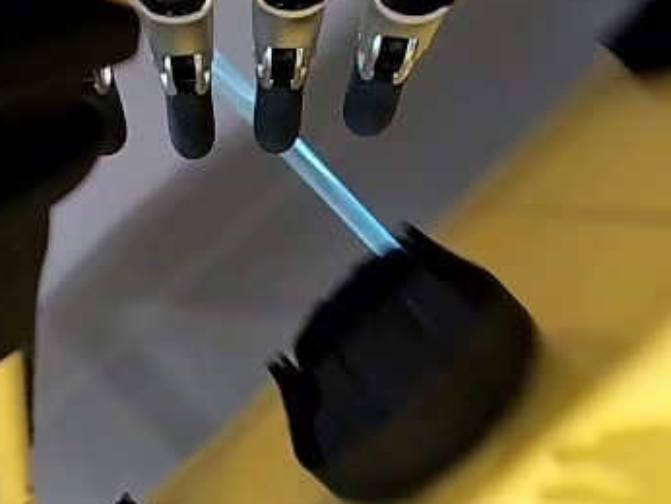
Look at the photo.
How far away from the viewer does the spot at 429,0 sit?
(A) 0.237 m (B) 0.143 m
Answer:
(B) 0.143 m
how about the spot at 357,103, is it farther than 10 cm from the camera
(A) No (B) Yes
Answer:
(B) Yes
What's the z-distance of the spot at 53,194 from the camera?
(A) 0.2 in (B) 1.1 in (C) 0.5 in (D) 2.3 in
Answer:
(D) 2.3 in
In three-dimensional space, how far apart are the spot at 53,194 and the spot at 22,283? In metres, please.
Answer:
0.012 m
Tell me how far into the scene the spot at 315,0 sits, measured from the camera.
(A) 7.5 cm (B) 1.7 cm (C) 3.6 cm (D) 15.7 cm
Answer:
(D) 15.7 cm
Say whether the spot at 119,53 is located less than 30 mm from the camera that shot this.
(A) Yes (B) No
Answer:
(B) No
